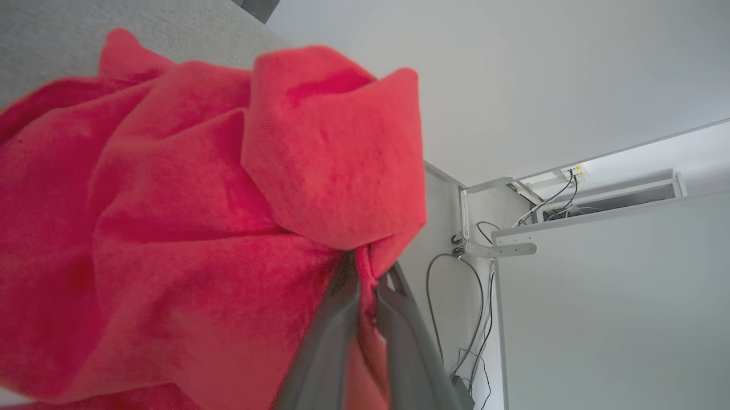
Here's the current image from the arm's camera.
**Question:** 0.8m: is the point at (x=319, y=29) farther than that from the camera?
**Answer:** Nope.

